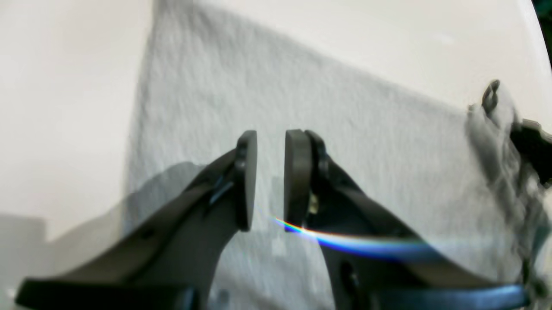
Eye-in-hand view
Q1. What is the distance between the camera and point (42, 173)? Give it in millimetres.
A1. about 141 millimetres

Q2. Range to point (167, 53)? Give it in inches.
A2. about 7.1 inches

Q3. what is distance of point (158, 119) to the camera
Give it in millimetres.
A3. about 169 millimetres

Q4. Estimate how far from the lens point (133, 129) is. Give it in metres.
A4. about 0.162 metres

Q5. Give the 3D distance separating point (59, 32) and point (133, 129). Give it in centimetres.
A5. about 8.3 centimetres

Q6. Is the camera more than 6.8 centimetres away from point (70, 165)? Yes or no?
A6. yes

